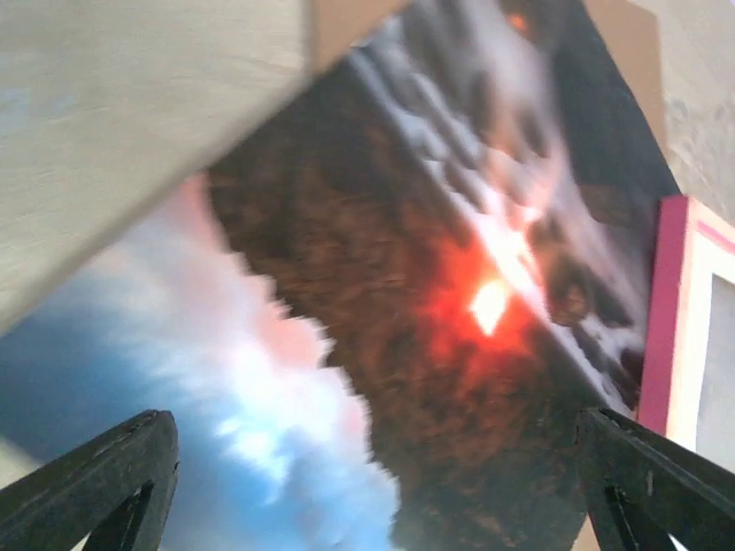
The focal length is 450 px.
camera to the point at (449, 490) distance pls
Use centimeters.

22.8 cm

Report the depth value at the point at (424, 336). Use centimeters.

22.6 cm

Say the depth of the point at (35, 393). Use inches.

5.9 in

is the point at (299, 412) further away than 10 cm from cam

yes

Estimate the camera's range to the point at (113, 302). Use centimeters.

16.3 cm

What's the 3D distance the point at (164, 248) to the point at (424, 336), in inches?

5.0 in

